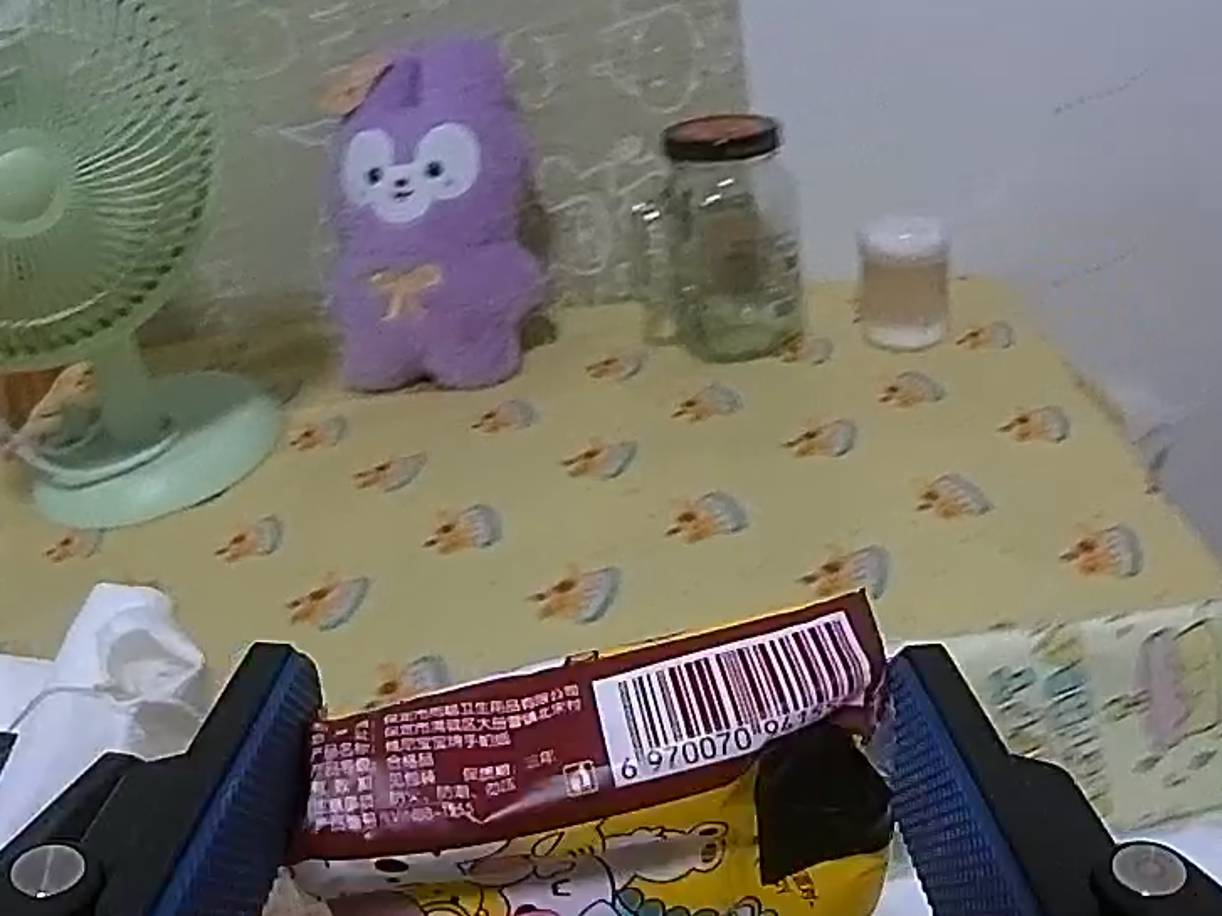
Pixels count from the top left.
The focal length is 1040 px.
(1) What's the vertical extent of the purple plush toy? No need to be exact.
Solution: 19 cm
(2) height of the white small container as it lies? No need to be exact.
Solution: 7 cm
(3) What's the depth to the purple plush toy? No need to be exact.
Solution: 63 cm
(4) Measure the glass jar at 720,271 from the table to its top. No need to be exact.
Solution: 14 cm
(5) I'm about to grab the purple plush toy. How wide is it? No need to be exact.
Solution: 12 cm
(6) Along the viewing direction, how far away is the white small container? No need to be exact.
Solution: 61 cm
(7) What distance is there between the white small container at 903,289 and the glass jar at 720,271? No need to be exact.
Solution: 11 cm
